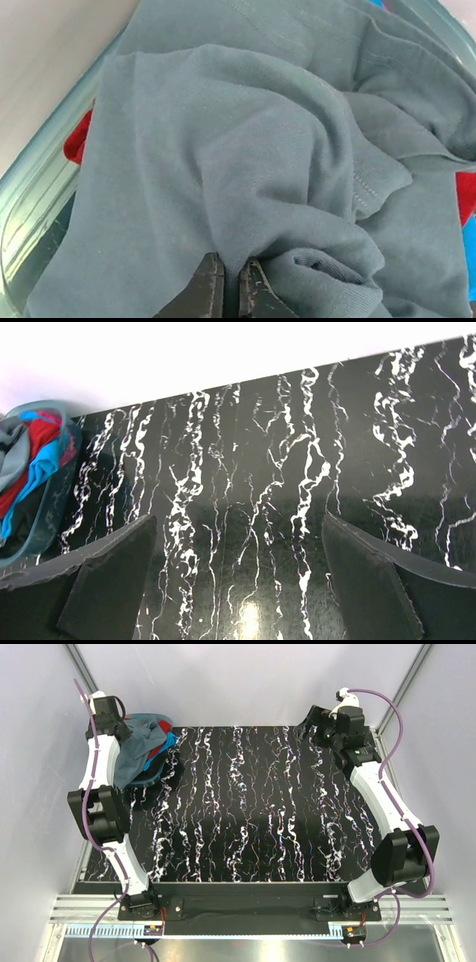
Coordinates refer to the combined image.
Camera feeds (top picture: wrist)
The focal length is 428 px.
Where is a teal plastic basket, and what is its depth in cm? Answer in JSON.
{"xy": [3, 242], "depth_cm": 25.7}
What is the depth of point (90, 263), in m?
0.168
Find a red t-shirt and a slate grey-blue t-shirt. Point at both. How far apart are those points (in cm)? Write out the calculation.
Red t-shirt: at (474, 192), depth ≈ 26.0 cm
Slate grey-blue t-shirt: at (273, 153), depth ≈ 15.0 cm
Offset in the image plane ≈ 13.3 cm
Depth offset = 26.0 - 15.0 = 11.0 cm
Straight-line distance = √(offset in the image plane² + depth offset²) = √(13.3² + 11.0²) = 17.3 cm
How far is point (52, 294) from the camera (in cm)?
17.0
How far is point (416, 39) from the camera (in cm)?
23.4
